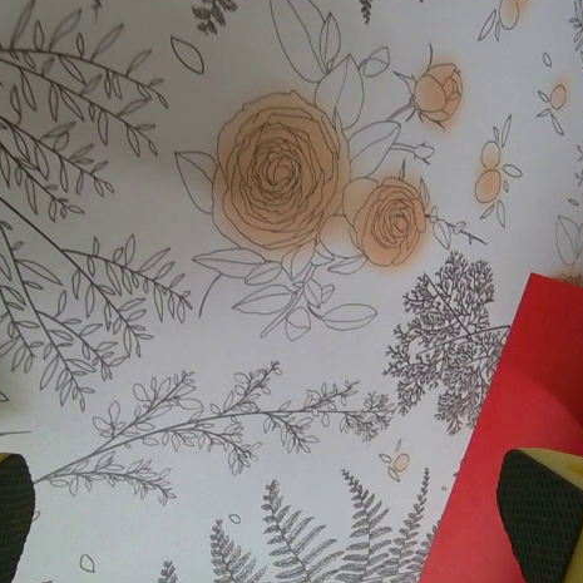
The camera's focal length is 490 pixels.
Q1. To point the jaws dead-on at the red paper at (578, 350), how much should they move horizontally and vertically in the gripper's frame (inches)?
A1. Move 5.0 in to the right and 1.3 in down.

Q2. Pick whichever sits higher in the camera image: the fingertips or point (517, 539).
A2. In the camera image, the fingertips appear higher than point (517, 539).

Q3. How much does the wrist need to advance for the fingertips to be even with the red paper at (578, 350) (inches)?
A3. It's 3.7 in.

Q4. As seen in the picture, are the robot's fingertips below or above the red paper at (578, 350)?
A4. The robot's fingertips appear below the red paper at (578, 350) in the picture.

